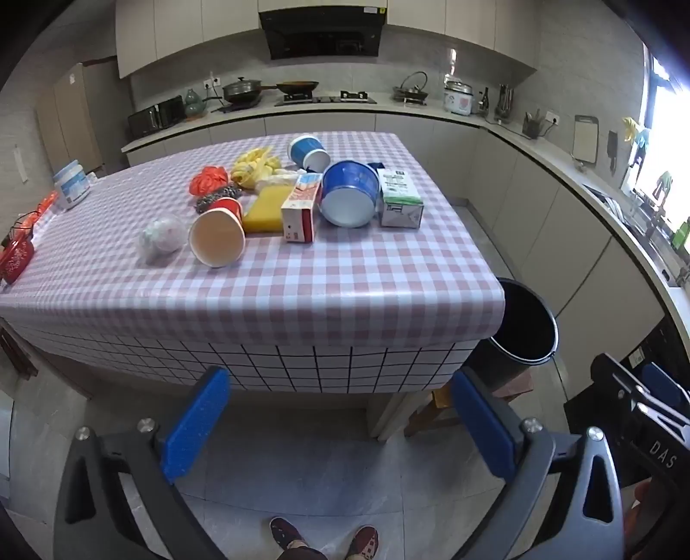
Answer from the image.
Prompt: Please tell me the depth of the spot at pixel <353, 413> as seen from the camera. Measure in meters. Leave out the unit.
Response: 1.002

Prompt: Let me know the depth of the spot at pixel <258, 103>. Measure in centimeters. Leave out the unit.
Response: 166.7

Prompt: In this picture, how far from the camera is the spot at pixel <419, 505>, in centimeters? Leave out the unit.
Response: 72.4

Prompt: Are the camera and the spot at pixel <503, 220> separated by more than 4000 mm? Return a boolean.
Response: False

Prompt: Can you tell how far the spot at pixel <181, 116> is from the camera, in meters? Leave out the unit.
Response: 1.642

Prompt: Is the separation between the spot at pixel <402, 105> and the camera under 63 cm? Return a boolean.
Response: False

